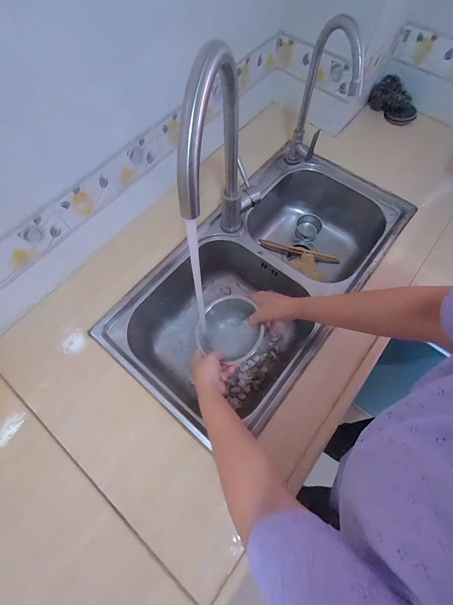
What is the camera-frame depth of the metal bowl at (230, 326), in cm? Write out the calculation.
Opposite edges: (230, 295), (230, 365)
Real span across the view: about 15.0 cm
Span in pixels = 365 - 295 = 70 px
Focal length: about 260 px
Depth = focal length * real span / span in pixels = 260 * 15.0 / 70 = 55.7 cm
